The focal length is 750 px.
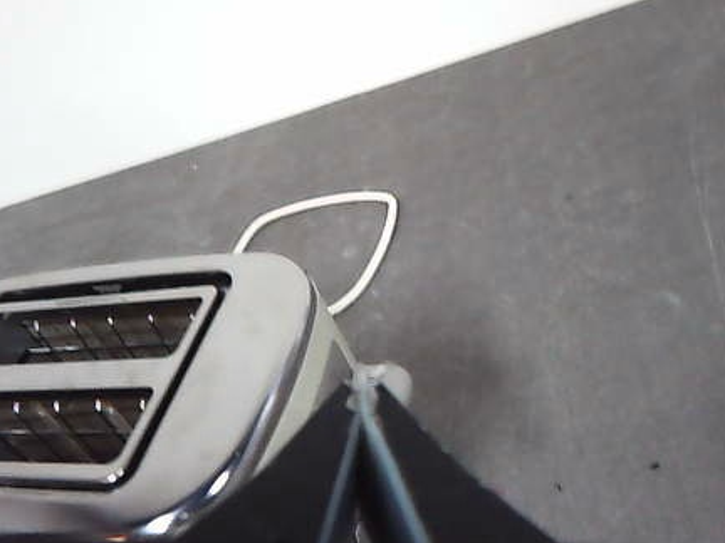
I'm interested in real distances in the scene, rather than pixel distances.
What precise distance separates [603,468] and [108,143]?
667 millimetres

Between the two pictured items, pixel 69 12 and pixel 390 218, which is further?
pixel 69 12

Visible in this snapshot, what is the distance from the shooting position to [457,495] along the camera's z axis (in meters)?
0.09

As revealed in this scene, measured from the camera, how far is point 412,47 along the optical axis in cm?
79.2

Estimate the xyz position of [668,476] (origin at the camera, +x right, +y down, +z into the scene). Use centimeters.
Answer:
(16.1, 10.8, 40.1)

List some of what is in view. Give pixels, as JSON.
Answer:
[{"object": "thin white cord", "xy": [328, 200]}]

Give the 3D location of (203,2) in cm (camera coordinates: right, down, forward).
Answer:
(-15.9, -27.1, 75.8)

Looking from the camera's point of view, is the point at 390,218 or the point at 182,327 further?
the point at 390,218

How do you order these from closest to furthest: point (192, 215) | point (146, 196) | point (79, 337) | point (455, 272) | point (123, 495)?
point (123, 495), point (79, 337), point (455, 272), point (192, 215), point (146, 196)

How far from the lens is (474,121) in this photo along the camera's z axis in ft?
2.32

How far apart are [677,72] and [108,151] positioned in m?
0.61

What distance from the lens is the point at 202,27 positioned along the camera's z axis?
2.540ft

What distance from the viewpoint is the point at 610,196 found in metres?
0.57

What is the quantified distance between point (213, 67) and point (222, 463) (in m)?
0.61

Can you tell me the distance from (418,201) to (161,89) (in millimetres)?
346

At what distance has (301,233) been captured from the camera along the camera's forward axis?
0.67 meters

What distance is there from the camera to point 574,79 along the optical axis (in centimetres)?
69.6

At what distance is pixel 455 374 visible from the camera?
49.9cm
